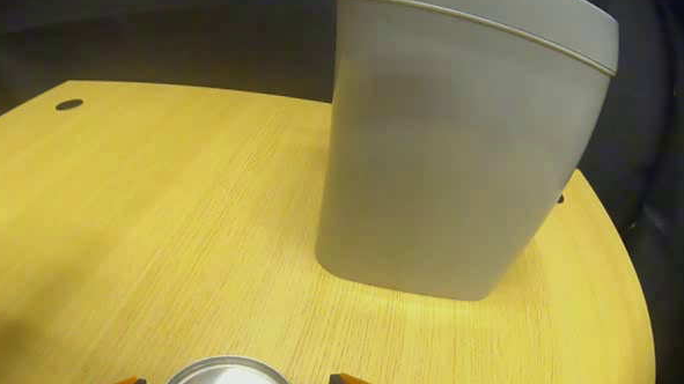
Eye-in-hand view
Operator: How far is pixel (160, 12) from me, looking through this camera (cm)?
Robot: ~54.9 cm
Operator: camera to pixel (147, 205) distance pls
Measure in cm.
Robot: ~33.3 cm
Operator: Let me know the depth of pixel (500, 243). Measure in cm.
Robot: ~27.0 cm
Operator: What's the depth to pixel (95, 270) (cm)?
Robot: ~25.2 cm
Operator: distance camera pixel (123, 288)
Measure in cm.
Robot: ~24.5 cm
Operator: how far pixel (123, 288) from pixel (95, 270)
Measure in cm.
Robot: ~3.7 cm
